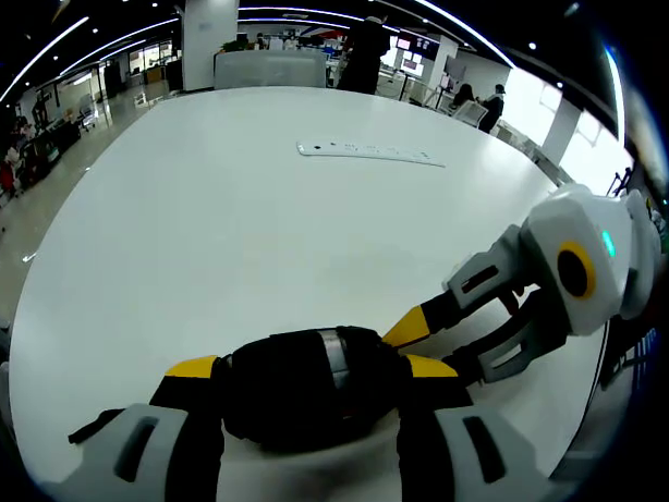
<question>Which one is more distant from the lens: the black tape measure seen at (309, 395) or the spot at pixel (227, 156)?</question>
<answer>The spot at pixel (227, 156).</answer>
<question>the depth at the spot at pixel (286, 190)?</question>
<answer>About 265 millimetres.</answer>
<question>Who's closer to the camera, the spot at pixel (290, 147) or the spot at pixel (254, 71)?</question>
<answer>The spot at pixel (290, 147).</answer>
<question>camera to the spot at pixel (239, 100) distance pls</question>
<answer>About 519 millimetres.</answer>
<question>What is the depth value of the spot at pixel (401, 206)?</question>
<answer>About 289 millimetres.</answer>
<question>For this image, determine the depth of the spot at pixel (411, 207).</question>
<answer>About 292 millimetres.</answer>
